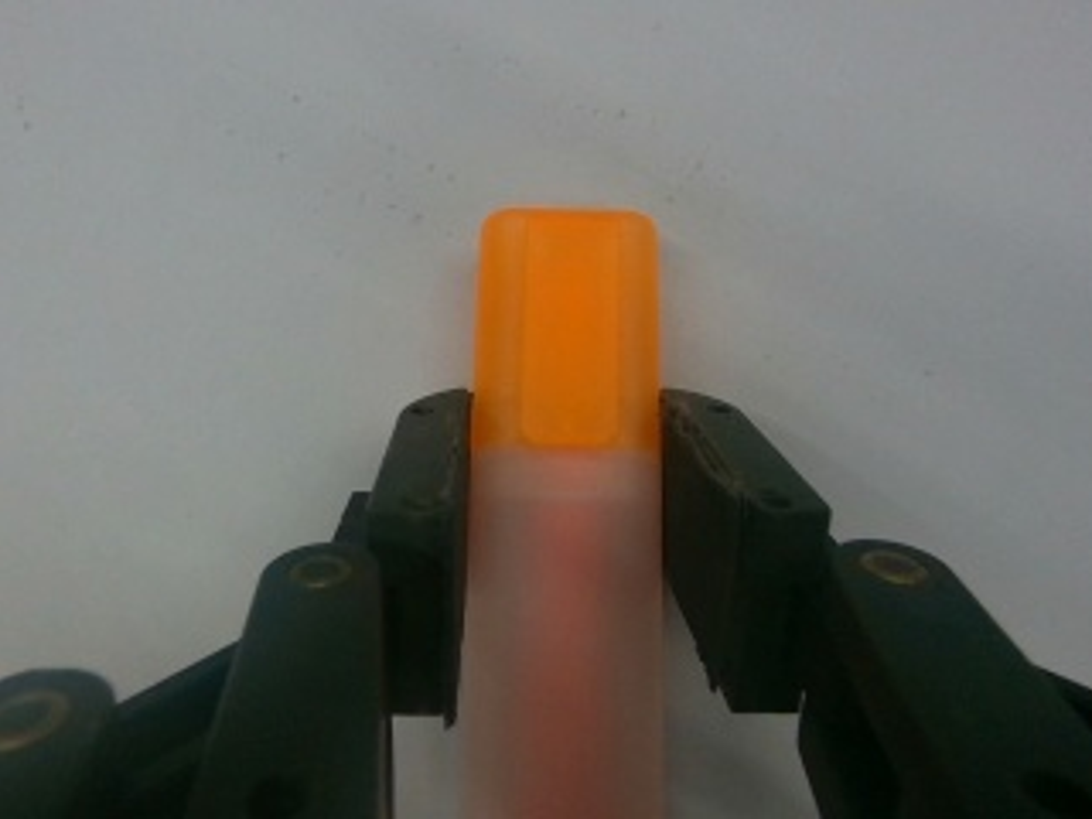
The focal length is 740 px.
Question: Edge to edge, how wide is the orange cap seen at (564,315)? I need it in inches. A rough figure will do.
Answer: 1

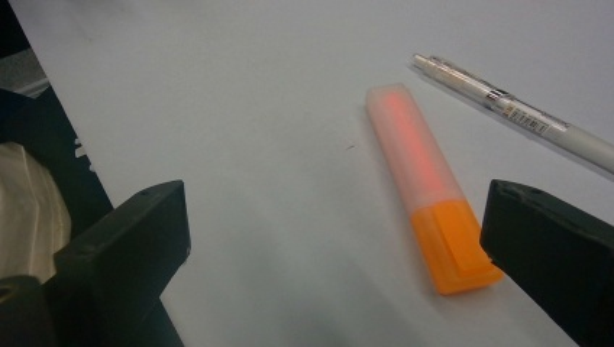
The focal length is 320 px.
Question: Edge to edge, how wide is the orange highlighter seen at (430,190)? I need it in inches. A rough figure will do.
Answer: 1

